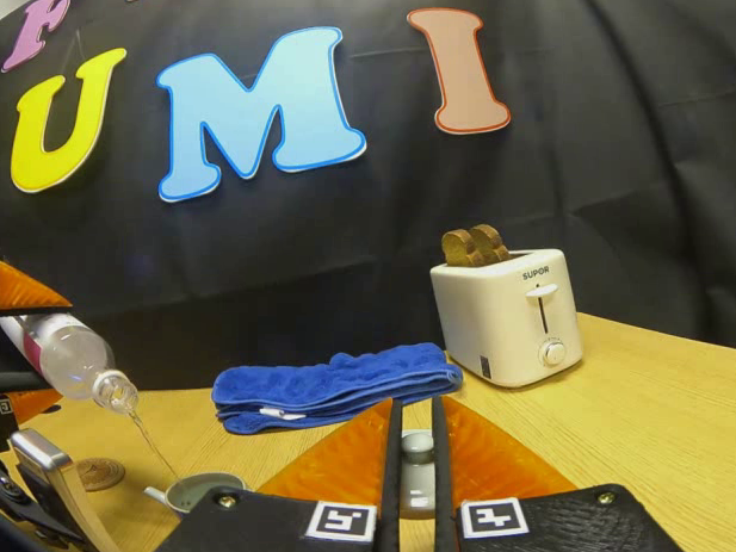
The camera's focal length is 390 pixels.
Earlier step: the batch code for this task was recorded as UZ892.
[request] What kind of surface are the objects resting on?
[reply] They are resting on a light-coloured wooden tabletop.
[request] Depth estimate for the toaster at <506, 317>, please. Answer in a sentence.
[reply] It's roughly 405 mm from the lens.
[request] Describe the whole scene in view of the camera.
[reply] A pale wooden table stands in front of a black backdrop decorated with large colourful letters. A white toaster with bread in it and a folded blue towel sit on the table, while on the left a tilted clear bottle pours liquid into a small container. The gripper's orange fingers hold a greyish object at the bottom of the view.
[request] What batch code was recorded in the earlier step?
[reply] UZ892
[request] Say the depth of pixel <254, 340>. Tell me briefly.
[reply] Depth: 660 mm.
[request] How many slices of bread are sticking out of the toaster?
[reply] Two slices
